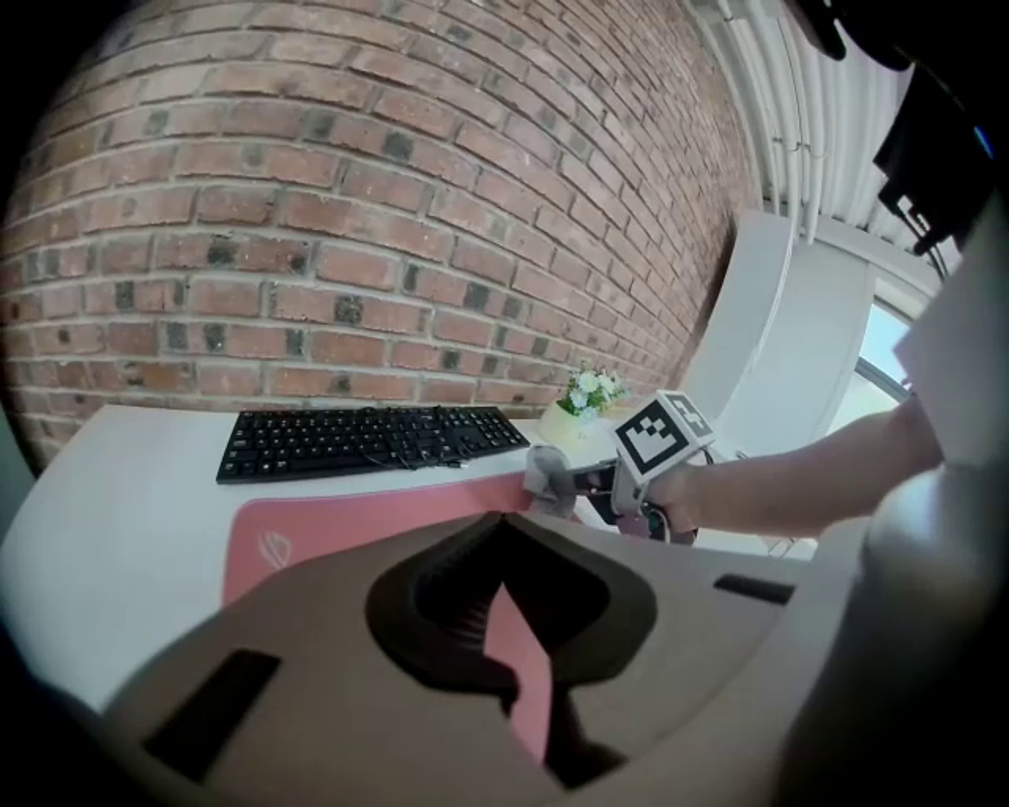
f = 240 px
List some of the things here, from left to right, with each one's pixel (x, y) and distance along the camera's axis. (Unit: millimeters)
1. black keyboard: [404, 424]; 342 mm
2. potted white flower: [590, 393]; 412 mm

